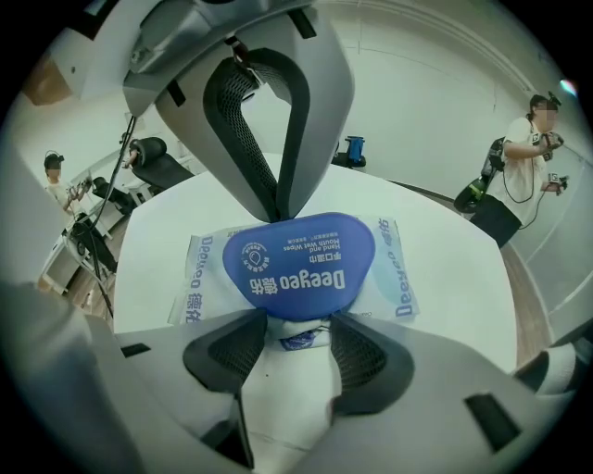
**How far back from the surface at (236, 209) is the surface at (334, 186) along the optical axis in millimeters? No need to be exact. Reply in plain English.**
The depth gap between the surface at (236, 209) and the farther surface at (334, 186) is 48 mm.

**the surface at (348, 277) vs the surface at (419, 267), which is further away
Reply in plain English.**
Depth comparison of the surface at (348, 277) and the surface at (419, 267): the farther is the surface at (419, 267).

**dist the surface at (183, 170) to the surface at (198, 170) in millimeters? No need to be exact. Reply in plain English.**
Between the surface at (183, 170) and the surface at (198, 170), the distance is 626 mm.

